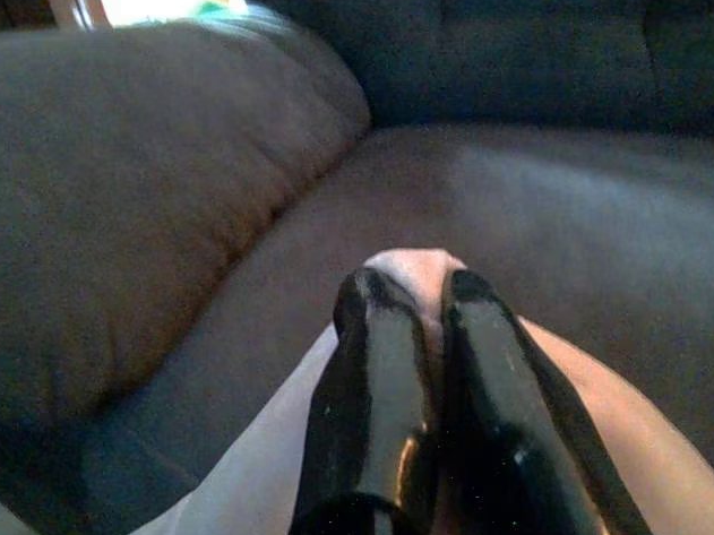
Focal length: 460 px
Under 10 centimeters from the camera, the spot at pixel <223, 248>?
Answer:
No
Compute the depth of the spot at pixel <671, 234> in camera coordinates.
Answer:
Depth: 32.0 centimeters.
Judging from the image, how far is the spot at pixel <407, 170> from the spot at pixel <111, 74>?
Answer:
Best guess: 25.7 centimeters.
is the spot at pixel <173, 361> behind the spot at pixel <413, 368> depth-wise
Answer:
Yes
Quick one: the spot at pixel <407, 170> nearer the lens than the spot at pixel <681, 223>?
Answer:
No
